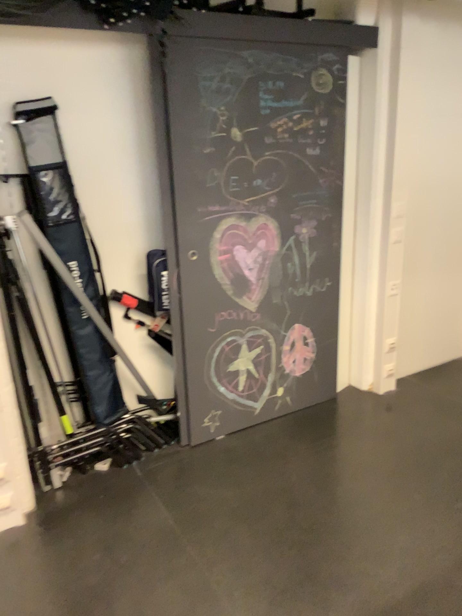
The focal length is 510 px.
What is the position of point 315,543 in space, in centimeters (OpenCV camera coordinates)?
(34, 98, 205)

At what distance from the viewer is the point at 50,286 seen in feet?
8.10

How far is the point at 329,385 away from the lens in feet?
10.6

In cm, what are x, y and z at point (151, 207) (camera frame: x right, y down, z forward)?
(-40, -48, 257)

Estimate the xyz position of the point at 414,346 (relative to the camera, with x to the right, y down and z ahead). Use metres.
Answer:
(1.26, 0.31, 3.47)

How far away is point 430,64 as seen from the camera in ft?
9.56

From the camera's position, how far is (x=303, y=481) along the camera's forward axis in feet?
8.00

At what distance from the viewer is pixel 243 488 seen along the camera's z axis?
2.40 m

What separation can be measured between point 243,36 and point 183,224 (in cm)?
89

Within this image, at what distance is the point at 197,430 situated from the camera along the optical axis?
109 inches

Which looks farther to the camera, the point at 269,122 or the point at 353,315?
the point at 353,315

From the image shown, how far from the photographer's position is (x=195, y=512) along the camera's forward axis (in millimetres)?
2260

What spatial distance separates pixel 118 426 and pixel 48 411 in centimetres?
36

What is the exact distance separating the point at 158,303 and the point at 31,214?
2.42 ft

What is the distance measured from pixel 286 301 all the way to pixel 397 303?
2.77 feet

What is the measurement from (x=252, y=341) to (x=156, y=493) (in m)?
0.92

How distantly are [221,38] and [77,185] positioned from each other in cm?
94

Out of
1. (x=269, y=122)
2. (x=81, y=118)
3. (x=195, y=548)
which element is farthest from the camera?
(x=269, y=122)

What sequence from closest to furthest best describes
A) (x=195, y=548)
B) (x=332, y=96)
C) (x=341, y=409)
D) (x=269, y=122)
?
1. (x=195, y=548)
2. (x=269, y=122)
3. (x=332, y=96)
4. (x=341, y=409)

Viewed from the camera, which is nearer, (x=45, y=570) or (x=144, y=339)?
(x=45, y=570)

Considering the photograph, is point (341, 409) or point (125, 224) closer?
point (125, 224)

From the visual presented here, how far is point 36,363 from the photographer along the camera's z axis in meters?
2.52

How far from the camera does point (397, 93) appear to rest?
2.78 metres
